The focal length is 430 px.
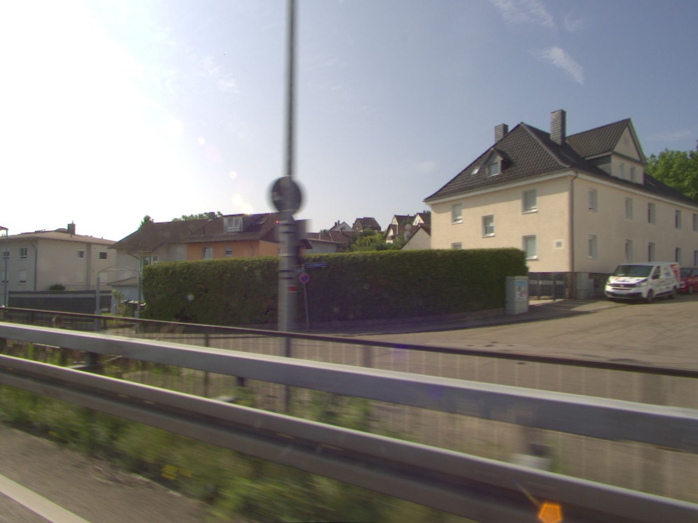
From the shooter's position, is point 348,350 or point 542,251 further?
point 542,251

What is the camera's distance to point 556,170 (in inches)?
1003

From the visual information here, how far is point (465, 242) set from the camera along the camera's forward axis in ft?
100

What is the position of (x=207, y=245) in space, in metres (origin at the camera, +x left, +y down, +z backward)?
(13.56, -1.45, -40.09)

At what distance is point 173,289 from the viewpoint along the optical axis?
20890mm

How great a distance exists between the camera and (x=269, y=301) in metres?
19.3

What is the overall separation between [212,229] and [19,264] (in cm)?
2586

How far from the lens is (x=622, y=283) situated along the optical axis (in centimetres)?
2277

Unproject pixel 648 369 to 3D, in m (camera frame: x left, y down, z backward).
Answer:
(-5.94, 2.07, -8.90)

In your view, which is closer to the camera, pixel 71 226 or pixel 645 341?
pixel 645 341

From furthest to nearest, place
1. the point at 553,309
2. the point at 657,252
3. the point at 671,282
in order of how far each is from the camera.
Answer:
1. the point at 657,252
2. the point at 671,282
3. the point at 553,309

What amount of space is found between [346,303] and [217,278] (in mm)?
6439

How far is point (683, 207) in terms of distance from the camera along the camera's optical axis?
113 feet

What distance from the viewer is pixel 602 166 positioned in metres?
30.2

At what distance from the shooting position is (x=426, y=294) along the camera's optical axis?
18.8 metres

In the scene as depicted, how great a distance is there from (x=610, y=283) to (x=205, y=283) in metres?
20.9

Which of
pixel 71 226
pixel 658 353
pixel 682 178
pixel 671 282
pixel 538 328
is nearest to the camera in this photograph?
pixel 658 353

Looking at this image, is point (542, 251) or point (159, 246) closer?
point (542, 251)

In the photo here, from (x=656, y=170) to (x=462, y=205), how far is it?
31.7 metres

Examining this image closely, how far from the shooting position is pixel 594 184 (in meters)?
26.8

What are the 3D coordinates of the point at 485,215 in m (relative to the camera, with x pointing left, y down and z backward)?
(-9.11, -2.92, -29.41)

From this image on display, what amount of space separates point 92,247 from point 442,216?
143 ft

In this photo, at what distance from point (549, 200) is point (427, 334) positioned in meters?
14.3
